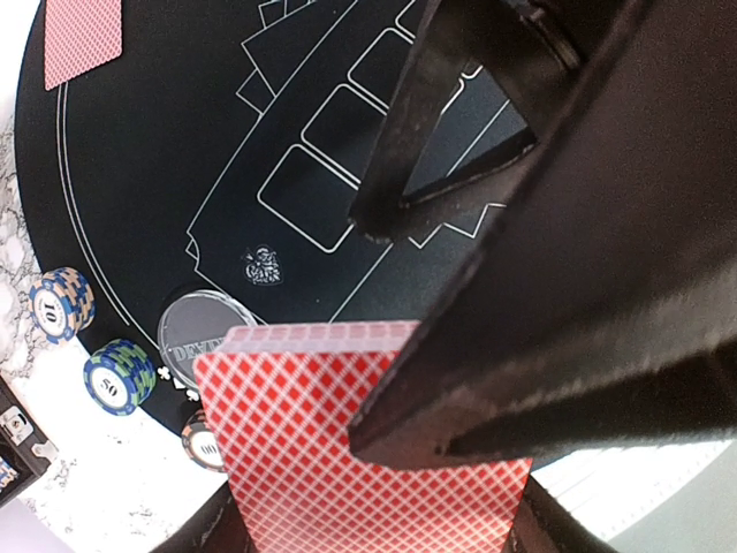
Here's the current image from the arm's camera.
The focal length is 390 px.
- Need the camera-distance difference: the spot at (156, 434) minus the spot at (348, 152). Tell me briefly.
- Around 0.049 m, I think.
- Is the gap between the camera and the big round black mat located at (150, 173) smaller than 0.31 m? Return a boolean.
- true
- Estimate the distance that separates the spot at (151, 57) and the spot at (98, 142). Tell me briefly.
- Roughly 0.055 m in a straight line.
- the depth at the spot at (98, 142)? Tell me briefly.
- Somewhere near 0.166 m.
